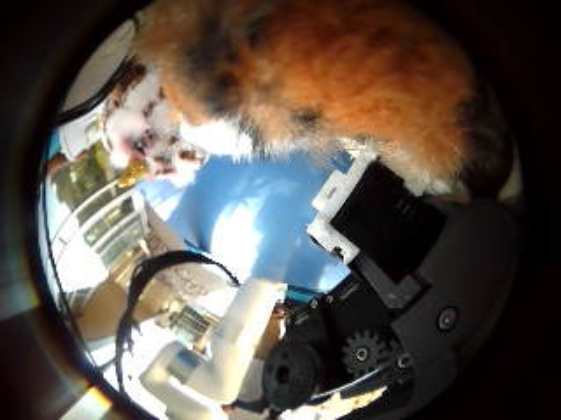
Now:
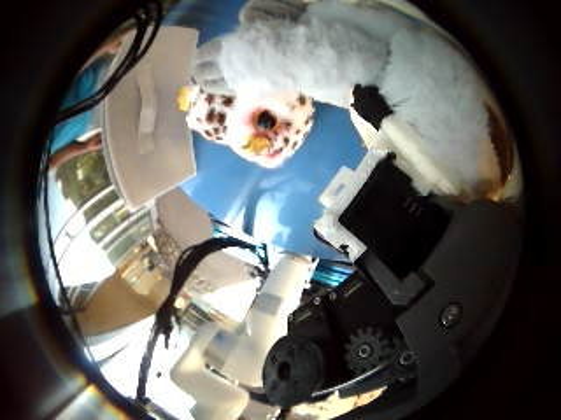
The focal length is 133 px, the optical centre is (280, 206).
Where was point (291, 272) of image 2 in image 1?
[257, 295]
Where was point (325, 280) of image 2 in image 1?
[302, 299]
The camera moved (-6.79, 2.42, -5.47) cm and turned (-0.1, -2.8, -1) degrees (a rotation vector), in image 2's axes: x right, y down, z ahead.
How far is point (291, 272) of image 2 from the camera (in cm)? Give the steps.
Match in image 1: (257, 295)
Lens distortion: too large to triangulate
Depth by eye ≈ 30.1 cm
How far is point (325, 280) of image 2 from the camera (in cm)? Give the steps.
Match in image 1: (302, 299)
Lens distortion: too large to triangulate
Depth by eye ≈ 36.8 cm
